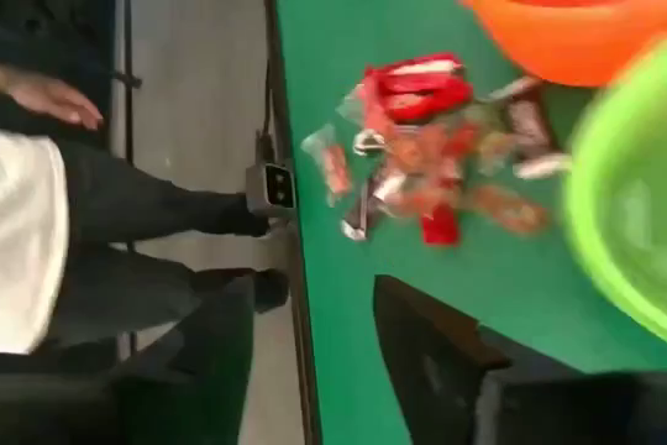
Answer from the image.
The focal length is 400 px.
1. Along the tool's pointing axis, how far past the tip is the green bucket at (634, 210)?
~14.9 cm
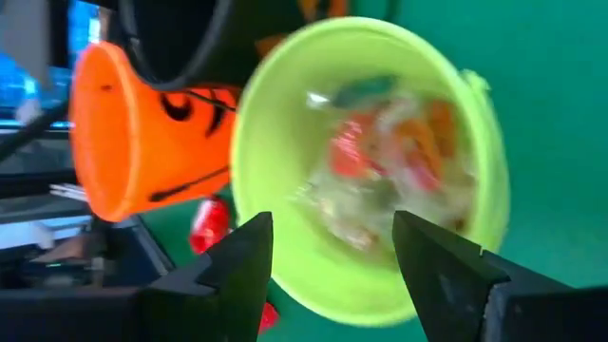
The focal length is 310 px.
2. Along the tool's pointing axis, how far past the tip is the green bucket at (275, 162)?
~10.8 cm
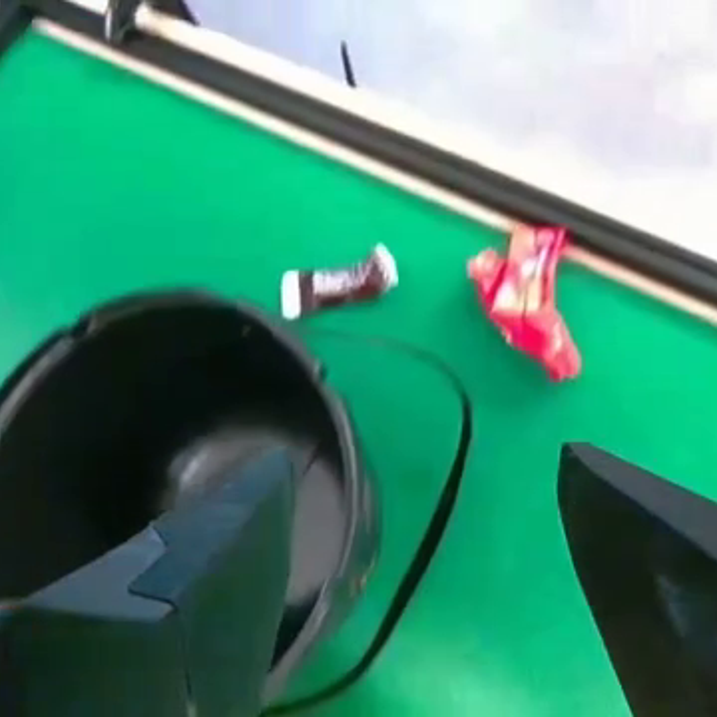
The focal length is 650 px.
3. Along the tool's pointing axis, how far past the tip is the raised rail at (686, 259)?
~27.1 cm
